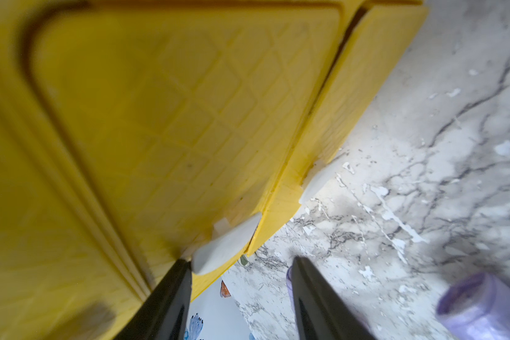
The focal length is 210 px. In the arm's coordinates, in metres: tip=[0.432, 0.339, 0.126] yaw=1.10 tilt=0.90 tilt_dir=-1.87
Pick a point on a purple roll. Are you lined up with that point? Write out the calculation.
Purple roll: pixel (480, 311)
Going straight down, the gripper lands at: (360, 168)
Offset right in the picture ≈ 0.080 m
Offset up in the picture ≈ -0.025 m
Picture right, in the arm's axes = (cos(yaw), sin(yaw)) = (cos(1.10), sin(1.10)) = (0.454, 0.891)
Picture up, in the arm's axes = (-sin(yaw), cos(yaw)) = (-0.891, 0.454)
Move = offset right · picture right + offset up · picture up = 0.080 · (0.454, 0.891) + (-0.025) · (-0.891, 0.454) = (0.059, 0.060) m
Goal = tip + move = (0.432, 0.339) + (0.059, 0.060) = (0.491, 0.399) m
Length of the move = √(0.059² + 0.060²) = 0.084 m
Lined up (within 0.02 m)? 0.084 ≥ 0.02, so no
